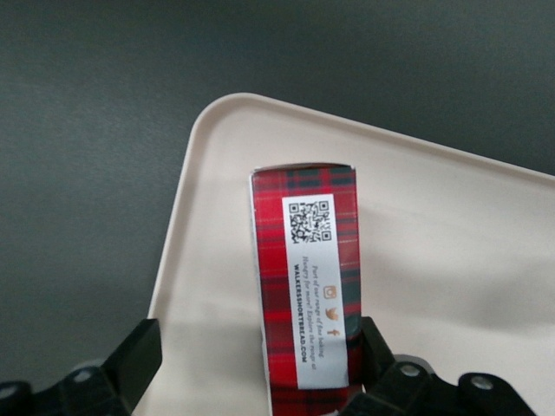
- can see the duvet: false
- distance camera to the red cookie box: 12.6 centimeters
- point-to-point distance point (434,203)–point (24,384): 23.8 centimeters
- deeper object, point (18,394) vs the tray located at (433,260): the tray located at (433,260)
